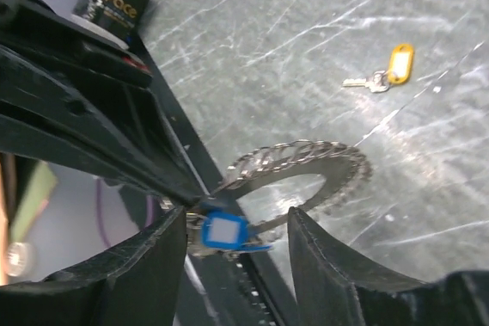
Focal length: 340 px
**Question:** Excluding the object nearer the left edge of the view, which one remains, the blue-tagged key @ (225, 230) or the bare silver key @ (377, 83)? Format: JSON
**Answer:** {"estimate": "the bare silver key"}

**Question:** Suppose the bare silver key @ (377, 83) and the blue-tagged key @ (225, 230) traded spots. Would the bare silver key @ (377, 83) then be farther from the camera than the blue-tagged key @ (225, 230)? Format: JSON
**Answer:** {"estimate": "no"}

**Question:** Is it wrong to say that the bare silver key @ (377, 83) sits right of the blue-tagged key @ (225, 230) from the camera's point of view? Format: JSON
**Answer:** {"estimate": "no"}

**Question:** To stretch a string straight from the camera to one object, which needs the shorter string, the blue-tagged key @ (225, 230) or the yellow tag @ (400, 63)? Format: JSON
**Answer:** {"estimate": "the blue-tagged key"}

